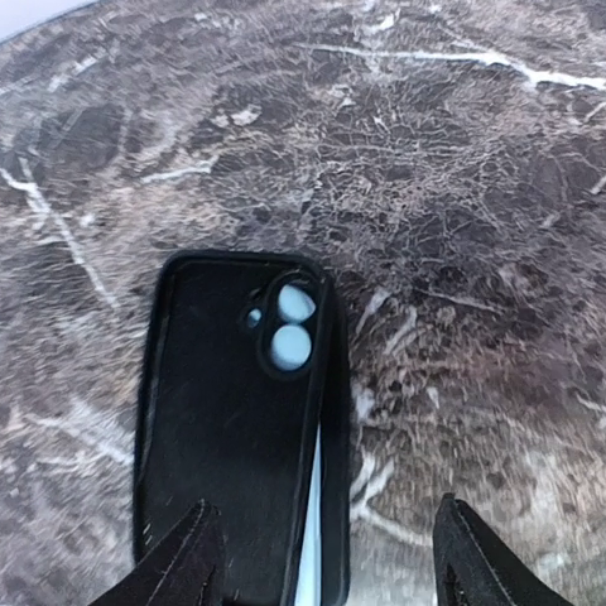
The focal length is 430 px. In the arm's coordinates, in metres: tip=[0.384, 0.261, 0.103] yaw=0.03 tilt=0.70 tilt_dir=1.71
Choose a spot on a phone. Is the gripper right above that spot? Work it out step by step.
Phone: pixel (245, 397)
Going straight down, the gripper lands at: (348, 476)
Gap right in the picture ≈ -0.037 m
Gap up in the picture ≈ 0.033 m
Picture right, in the arm's axes = (cos(yaw), sin(yaw)) = (cos(0.03), sin(0.03)) = (1.000, 0.030)
Picture up, in the arm's axes = (-sin(yaw), cos(yaw)) = (-0.030, 1.000)
Move = gap right · picture right + gap up · picture up = -0.037 · (1.000, 0.030) + 0.033 · (-0.030, 1.000) = (-0.038, 0.032) m
Goal = tip + move = (0.384, 0.261) + (-0.038, 0.032) = (0.346, 0.293) m
Length of the move = √((-0.038)² + 0.032²) = 0.050 m
Lined up (within 0.02 m)? 0.050 ≥ 0.02, so no
